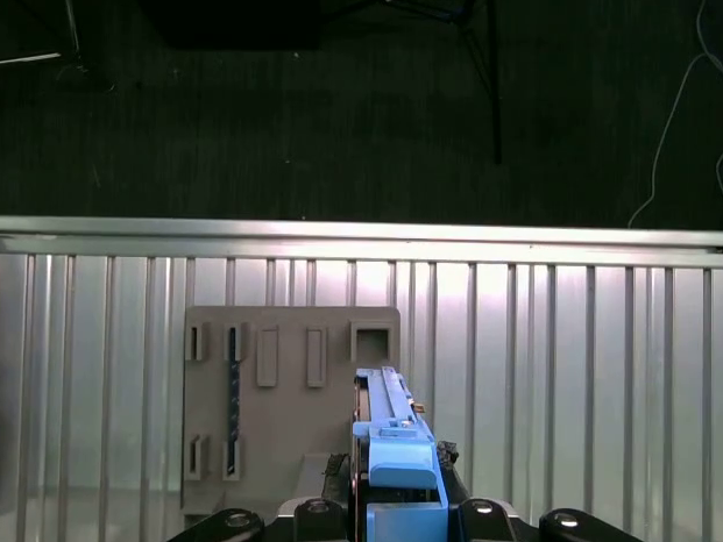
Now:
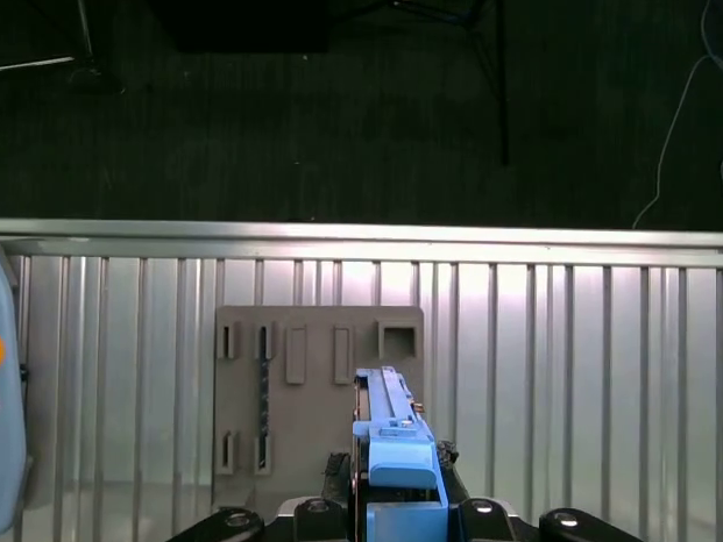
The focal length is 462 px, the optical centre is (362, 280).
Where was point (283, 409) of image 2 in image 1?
[254, 413]
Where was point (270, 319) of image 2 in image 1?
[241, 320]
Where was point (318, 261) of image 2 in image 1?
[291, 259]
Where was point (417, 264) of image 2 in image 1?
[394, 263]
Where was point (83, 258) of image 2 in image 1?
[49, 257]
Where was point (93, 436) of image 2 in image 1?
[59, 441]
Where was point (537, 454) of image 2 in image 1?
[517, 460]
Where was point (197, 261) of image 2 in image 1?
[167, 259]
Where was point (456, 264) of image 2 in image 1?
[435, 263]
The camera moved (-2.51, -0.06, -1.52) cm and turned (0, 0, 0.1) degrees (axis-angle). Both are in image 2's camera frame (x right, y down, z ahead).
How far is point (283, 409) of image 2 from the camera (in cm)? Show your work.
In image 1: (254, 413)
Lens distortion: small
Without the rotation = (254, 413) rotated by (0, 0, -0.1) degrees = (254, 413)
Disparity in x = 254 - 283 = -29 px
Pixels from centre = 254 - 362 = -108 px
Depth = (focal length × move right - pixels from centre × move ahead) / disparity = (462 × (-2.51) - (-108) × (-1.52)) / (-29) = (-1159.62 - 164.16) / (-29) = -1323.78 / (-29) = 45.6 cm
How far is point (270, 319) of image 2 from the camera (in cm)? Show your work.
In image 1: (241, 320)
Lens distortion: small
Without the rotation = (241, 320) rotated by (0, 0, -0.1) degrees = (241, 320)
Disparity in x = 241 - 270 = -29 px
Pixels from centre = 241 - 362 = -121 px
Depth = (focal length × move right - pixels from centre × move ahead) / disparity = (462 × (-2.51) - (-121) × (-1.52)) / (-29) = (-1159.62 - 183.92) / (-29) = -1343.54 / (-29) = 46.3 cm
